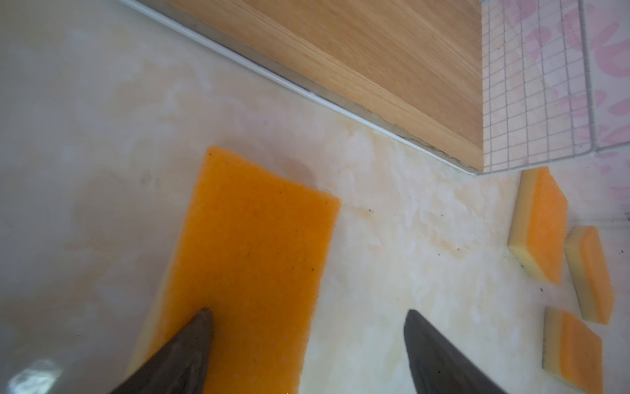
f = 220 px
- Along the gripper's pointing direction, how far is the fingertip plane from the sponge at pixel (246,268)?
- ~14 mm
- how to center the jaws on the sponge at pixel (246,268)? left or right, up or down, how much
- 26 mm to the left / 16 mm up
